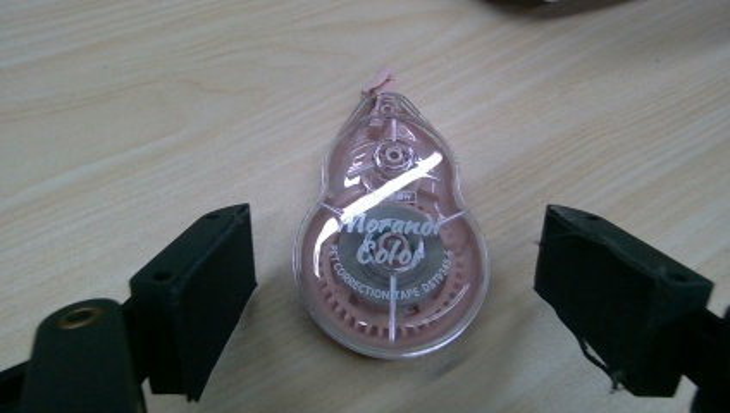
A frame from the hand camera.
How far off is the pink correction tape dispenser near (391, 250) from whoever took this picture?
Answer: 10 cm.
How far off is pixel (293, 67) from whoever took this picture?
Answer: 15 cm.
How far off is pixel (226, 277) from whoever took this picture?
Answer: 8 cm.
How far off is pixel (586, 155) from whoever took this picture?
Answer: 13 cm.
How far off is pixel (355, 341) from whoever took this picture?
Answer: 10 cm.
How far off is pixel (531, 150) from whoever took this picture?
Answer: 13 cm.
